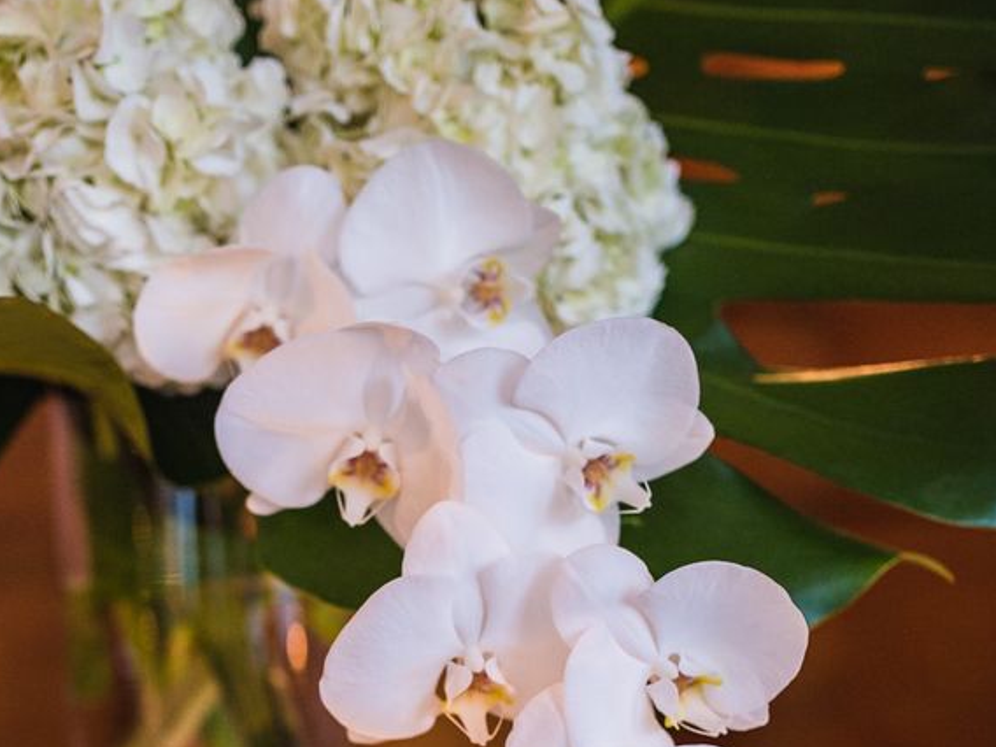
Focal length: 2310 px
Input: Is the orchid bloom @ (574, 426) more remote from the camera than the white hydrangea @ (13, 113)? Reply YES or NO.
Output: NO
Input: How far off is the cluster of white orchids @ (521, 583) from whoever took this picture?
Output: That's 70.8 cm.
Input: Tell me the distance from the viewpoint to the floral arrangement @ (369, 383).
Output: 74.2 cm.
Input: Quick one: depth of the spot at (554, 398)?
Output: Looks like 71.6 cm.
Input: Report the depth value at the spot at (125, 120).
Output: Close to 83.2 cm.
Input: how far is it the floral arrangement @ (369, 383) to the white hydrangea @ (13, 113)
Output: 19.1 cm or so.
